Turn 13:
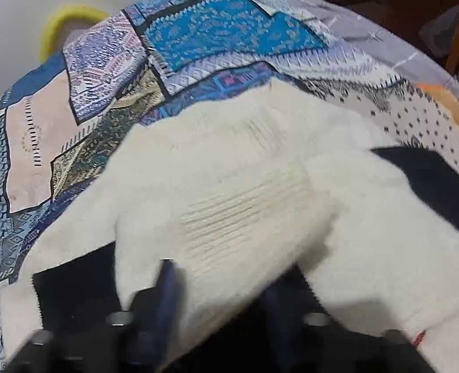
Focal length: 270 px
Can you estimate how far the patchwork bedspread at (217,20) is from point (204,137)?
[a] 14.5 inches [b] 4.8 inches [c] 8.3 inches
[a]
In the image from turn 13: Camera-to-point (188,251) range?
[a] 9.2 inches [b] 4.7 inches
[b]
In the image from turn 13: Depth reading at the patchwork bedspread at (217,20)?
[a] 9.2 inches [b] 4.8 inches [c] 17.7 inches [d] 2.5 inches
[c]
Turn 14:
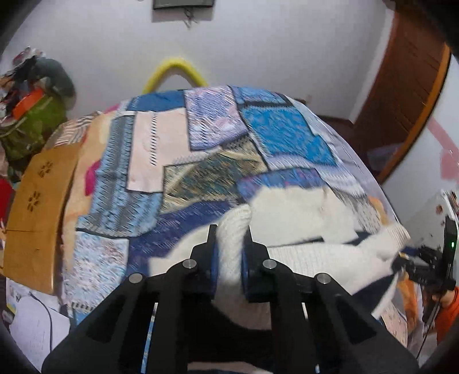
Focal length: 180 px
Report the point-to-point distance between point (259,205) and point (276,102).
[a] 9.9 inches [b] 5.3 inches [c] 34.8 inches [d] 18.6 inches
[d]
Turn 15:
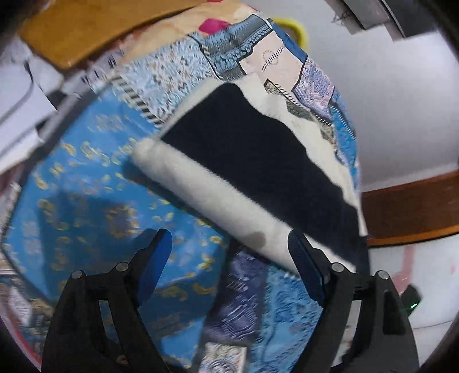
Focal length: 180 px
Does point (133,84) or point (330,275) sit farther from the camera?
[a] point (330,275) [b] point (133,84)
[b]
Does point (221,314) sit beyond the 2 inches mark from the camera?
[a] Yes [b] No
[a]
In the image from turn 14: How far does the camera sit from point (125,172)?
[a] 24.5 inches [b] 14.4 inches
[b]
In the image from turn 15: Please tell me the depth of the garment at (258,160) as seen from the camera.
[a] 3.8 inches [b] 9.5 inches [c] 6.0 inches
[c]
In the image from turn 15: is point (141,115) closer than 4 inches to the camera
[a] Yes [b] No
[b]
